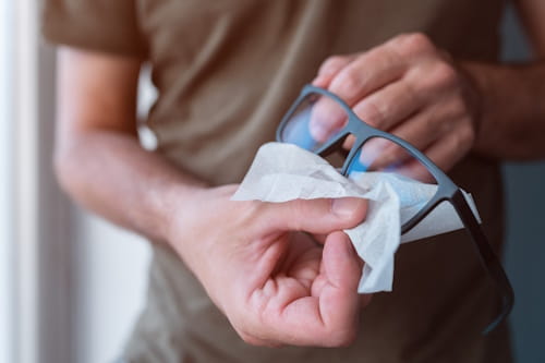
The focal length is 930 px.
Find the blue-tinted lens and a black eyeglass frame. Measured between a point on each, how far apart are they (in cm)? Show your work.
Blue-tinted lens: pixel (388, 160), depth ≈ 62.2 cm
Black eyeglass frame: pixel (433, 203), depth ≈ 52.6 cm
Offset across the image ≈ 2.9 cm
Depth offset = 62.2 − 52.6 = 9.6 cm
Total distance = √(offset across the image² + depth offset²) = √(2.9² + 9.6²) = 10.0 cm
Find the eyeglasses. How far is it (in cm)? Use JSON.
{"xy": [384, 155], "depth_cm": 62.1}
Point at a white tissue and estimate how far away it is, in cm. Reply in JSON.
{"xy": [373, 186], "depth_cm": 56.0}
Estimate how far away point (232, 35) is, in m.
0.818
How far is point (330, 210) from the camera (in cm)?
56.1
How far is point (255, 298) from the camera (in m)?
0.584
